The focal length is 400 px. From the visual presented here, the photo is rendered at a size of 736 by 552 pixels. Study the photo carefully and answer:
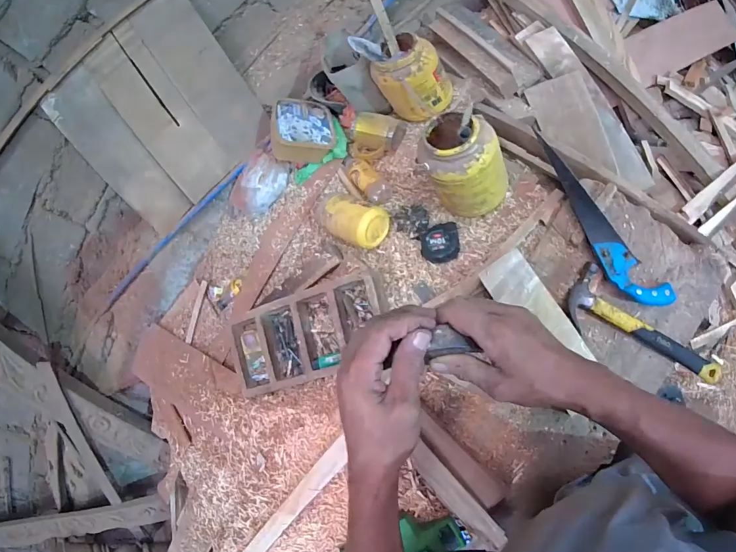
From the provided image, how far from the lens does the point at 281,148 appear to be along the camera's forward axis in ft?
3.268

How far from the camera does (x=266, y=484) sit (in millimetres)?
809

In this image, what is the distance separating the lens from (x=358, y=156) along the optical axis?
978 millimetres

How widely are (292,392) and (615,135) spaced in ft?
3.562

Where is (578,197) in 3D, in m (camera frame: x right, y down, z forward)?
(0.397, -0.162, 0.694)

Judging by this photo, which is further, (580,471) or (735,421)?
(735,421)

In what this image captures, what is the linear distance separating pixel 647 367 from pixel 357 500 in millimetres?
579

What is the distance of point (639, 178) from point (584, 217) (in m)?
0.450

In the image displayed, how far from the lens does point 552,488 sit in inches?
23.36

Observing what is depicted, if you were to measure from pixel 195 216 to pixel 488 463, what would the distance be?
0.983m

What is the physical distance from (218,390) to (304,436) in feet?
0.928

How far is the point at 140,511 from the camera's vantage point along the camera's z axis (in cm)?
108.7

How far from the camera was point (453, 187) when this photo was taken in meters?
0.726

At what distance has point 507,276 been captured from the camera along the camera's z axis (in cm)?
70.4

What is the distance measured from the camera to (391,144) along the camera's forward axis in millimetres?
964

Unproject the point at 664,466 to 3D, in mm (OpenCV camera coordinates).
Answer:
(265, 173, 263)

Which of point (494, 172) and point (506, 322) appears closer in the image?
point (506, 322)

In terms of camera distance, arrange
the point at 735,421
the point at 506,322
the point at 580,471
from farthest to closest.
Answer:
the point at 735,421 > the point at 580,471 > the point at 506,322

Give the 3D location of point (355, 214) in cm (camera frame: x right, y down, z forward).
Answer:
(-2.8, -12.6, 82.7)

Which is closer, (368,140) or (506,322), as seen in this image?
(506,322)

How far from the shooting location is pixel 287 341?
860 mm

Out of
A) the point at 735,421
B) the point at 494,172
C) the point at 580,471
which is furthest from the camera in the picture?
the point at 735,421

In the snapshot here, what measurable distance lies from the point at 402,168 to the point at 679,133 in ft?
2.612
